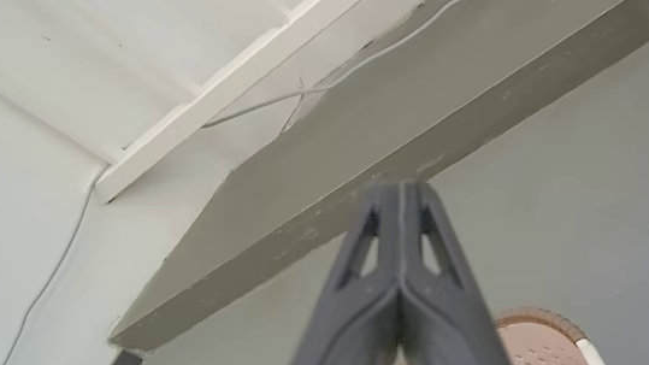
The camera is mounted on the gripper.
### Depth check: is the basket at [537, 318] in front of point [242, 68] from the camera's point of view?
yes

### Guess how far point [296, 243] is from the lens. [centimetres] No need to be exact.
91 centimeters

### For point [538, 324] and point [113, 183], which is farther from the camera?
point [113, 183]

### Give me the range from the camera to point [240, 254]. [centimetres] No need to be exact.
94 centimeters

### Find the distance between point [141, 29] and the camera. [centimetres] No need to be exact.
105 centimeters

